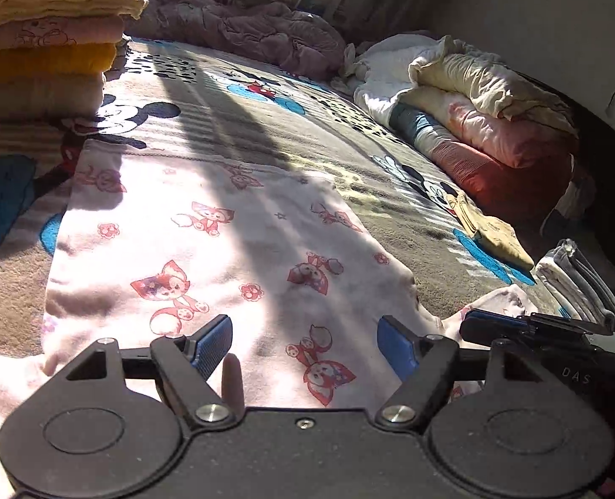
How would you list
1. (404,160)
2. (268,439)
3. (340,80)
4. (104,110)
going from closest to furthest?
1. (268,439)
2. (104,110)
3. (404,160)
4. (340,80)

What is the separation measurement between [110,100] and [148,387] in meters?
0.409

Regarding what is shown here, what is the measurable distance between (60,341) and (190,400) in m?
0.105

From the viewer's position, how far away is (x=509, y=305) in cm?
34.6

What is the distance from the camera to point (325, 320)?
0.206m

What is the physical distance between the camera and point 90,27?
21.0 centimetres

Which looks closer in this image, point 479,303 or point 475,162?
point 479,303

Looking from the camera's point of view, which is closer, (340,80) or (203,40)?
(203,40)

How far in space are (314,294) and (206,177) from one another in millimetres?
149

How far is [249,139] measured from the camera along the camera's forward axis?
39.6 centimetres

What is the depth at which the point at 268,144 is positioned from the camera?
408mm

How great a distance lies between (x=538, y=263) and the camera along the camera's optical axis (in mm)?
575

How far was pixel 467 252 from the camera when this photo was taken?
423 mm

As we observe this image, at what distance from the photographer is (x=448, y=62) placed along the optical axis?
78.4 cm

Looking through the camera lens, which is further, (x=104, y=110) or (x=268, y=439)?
(x=104, y=110)

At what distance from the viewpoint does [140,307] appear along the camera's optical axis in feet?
0.501

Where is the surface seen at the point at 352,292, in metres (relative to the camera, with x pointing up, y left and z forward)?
(-0.033, -0.035, 0.241)

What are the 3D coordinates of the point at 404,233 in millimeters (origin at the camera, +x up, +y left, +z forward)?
(20, -118, 370)

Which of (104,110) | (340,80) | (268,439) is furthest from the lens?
(340,80)

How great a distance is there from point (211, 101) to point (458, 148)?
2.062ft

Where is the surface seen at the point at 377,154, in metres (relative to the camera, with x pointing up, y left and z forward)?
(0.199, -0.146, 0.622)

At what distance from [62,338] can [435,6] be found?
2202mm

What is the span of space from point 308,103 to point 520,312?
0.674 meters
